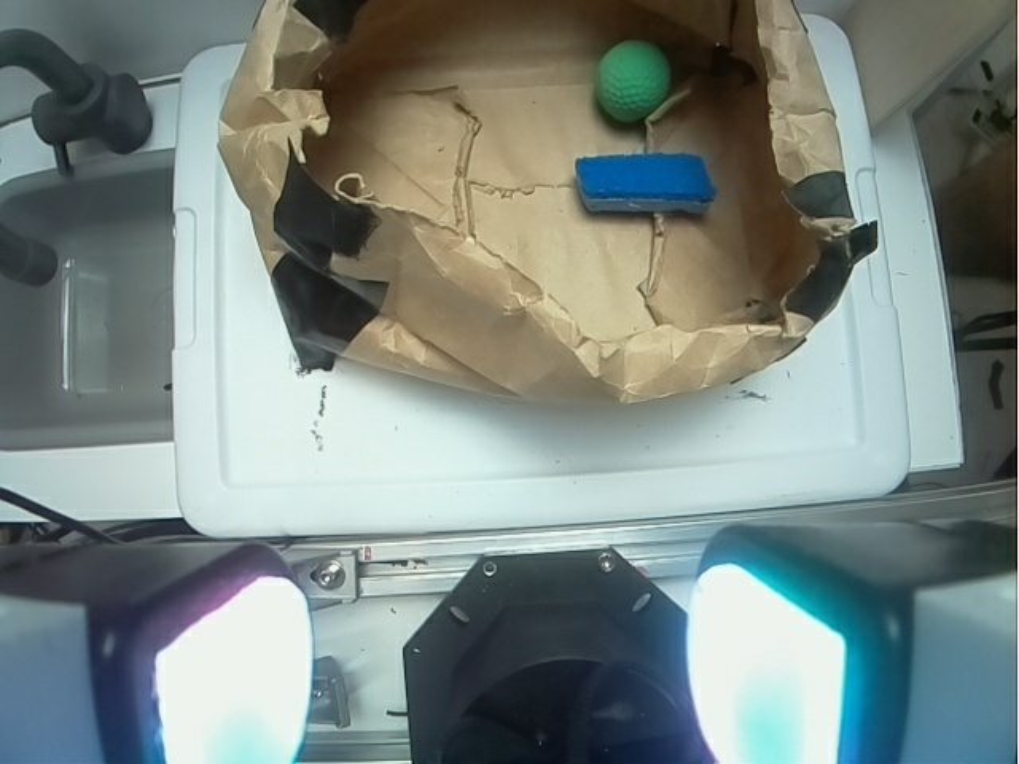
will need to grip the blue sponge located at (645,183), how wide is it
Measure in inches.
1.3 inches

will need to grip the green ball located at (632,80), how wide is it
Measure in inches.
1.8 inches

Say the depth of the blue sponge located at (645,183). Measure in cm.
28.5 centimetres

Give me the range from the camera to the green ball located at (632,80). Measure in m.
0.285 metres

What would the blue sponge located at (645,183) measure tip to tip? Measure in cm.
7.5 centimetres

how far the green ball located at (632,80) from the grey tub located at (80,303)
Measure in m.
0.356 metres

